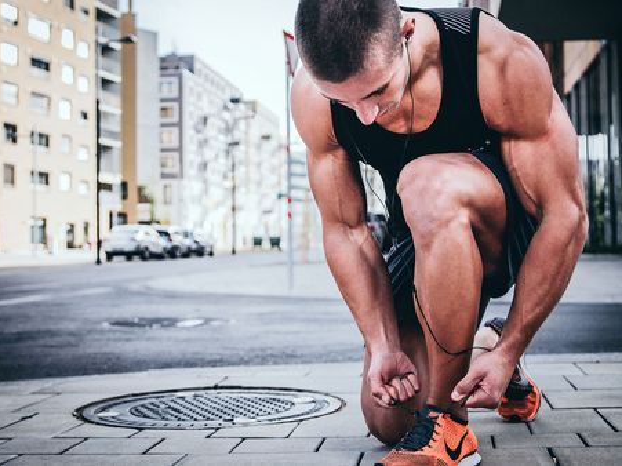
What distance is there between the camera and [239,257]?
36.9 metres

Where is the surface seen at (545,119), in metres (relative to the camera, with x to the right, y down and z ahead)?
(0.60, -0.29, 2.28)

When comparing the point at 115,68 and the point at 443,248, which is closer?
the point at 443,248

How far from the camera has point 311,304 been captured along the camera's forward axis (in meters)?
10.4

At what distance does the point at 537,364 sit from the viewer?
4692 millimetres

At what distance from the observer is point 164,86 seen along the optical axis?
76.7 metres

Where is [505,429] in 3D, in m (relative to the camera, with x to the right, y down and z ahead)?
(0.64, 0.65, 2.94)

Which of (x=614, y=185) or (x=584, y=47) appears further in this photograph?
(x=584, y=47)

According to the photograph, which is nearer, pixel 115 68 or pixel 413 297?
pixel 413 297

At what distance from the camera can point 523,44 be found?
2261 millimetres

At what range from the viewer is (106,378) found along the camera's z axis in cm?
458

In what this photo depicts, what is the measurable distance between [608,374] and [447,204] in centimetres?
241

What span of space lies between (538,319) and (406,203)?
0.47 m

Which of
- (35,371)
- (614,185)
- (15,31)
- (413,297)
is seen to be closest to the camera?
(413,297)

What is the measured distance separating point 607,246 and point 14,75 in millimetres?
16365

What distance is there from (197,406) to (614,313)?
5.74 metres

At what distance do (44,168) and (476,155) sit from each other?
1782 inches

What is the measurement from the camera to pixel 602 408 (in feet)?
10.8

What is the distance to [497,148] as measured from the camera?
2.44 meters

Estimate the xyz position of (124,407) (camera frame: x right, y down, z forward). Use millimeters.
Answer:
(-765, 717, 3658)

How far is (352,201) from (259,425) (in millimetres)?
1024

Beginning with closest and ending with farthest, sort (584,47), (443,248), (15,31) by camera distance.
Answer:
(443,248)
(15,31)
(584,47)

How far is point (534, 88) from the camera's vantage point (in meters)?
2.24
